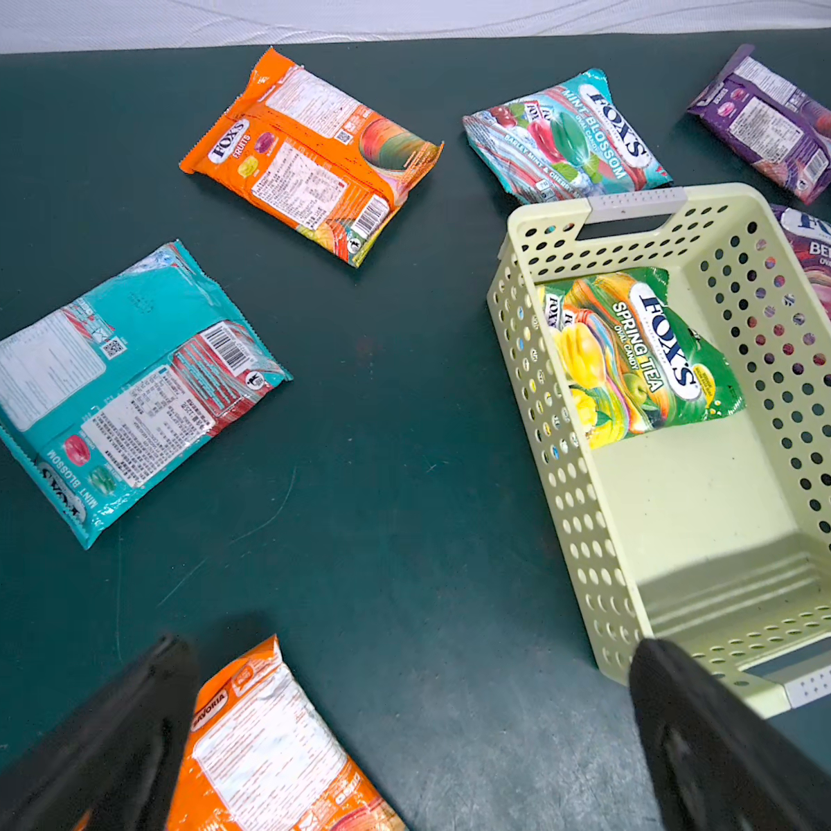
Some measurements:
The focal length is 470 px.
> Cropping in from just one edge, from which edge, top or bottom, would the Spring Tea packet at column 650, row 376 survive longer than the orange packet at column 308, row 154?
top
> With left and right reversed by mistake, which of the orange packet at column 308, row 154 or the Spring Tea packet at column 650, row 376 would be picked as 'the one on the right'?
the orange packet
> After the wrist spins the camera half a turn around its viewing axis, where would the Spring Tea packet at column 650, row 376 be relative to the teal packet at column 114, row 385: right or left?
left
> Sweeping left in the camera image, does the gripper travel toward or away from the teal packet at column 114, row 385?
toward
